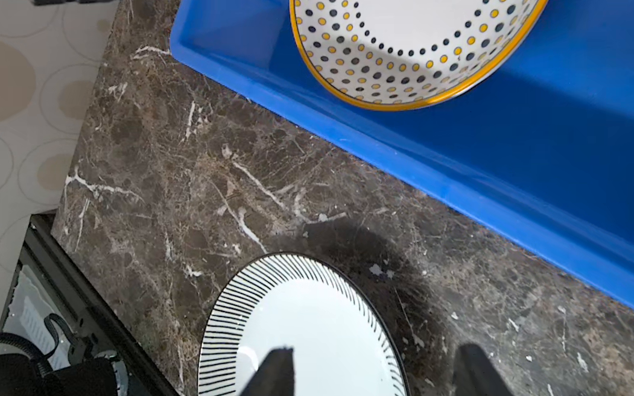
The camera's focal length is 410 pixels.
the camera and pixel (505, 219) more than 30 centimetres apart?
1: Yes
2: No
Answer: 2
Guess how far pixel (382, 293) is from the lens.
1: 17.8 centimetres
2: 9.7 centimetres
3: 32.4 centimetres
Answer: 3
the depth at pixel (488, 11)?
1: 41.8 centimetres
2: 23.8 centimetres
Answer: 2
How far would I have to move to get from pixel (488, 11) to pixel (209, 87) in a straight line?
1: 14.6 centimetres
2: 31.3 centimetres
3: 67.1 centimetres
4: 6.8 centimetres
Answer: 2
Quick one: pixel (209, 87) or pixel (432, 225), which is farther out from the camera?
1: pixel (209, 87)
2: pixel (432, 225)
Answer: 1
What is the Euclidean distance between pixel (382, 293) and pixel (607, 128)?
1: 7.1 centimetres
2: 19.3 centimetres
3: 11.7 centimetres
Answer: 2
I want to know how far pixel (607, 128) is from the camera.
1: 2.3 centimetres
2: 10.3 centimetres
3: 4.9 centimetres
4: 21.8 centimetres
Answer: 4
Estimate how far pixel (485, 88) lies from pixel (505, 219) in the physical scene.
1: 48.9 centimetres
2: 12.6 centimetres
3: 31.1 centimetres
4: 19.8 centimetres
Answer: 2
